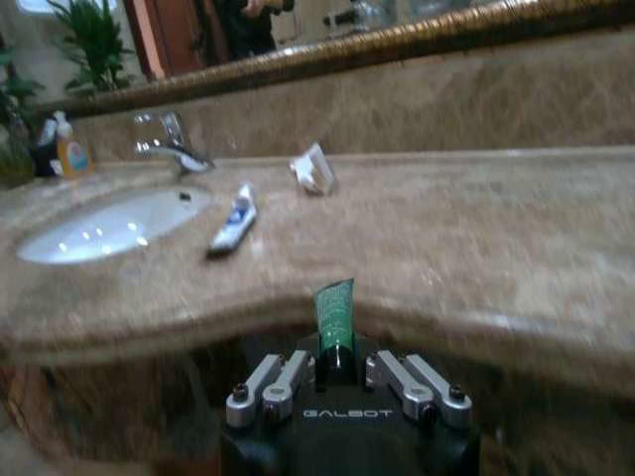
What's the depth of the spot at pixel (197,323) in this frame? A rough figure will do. The image puts the spot at pixel (197,323) at a depth of 0.37m.
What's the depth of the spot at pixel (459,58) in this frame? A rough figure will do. The image puts the spot at pixel (459,58) at a depth of 0.54m.
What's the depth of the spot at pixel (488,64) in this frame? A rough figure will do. The image puts the spot at pixel (488,64) at a depth of 0.52m.
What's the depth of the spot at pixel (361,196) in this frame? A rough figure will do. The image puts the spot at pixel (361,196) at a depth of 0.52m.
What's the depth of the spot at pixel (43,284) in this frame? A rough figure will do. The image puts the spot at pixel (43,284) at a depth of 0.48m.
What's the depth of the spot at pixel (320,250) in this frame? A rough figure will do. The image puts the spot at pixel (320,250) at a depth of 0.41m.
